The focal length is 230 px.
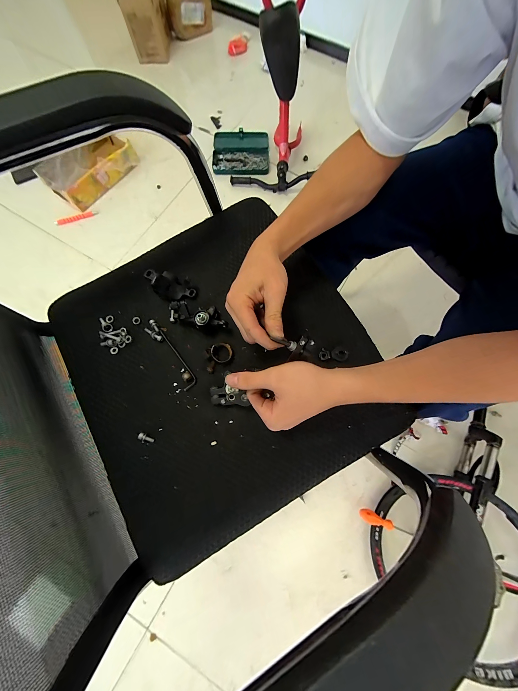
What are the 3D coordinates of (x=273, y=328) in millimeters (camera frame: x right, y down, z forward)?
(15, -18, 253)

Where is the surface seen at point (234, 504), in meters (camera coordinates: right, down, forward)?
(-0.034, 0.216, 0.318)

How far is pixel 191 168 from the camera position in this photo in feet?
1.12

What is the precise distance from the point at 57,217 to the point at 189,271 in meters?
0.98

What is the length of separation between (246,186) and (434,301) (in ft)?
2.88

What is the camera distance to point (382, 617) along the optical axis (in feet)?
0.42

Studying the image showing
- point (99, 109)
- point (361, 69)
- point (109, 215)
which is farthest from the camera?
point (109, 215)

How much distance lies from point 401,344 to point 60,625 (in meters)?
0.99

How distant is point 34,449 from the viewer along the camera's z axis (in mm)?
317

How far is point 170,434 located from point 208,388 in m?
0.08

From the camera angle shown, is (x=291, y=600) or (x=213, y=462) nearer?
(x=213, y=462)

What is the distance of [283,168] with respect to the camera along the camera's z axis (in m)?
0.92

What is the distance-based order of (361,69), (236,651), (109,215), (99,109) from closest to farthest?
(99,109)
(361,69)
(236,651)
(109,215)

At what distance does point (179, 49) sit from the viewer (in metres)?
1.16

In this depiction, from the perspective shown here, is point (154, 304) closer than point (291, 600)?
Yes

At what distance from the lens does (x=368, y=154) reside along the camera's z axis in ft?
0.97

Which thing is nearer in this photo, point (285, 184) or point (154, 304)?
point (154, 304)

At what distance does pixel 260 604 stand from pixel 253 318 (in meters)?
0.85

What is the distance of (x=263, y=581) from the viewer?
682 mm

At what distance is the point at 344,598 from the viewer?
638mm

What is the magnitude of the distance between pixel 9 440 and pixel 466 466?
3.526 ft

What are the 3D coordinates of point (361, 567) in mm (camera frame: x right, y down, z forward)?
(294, 639, 674)

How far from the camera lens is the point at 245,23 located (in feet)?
3.64
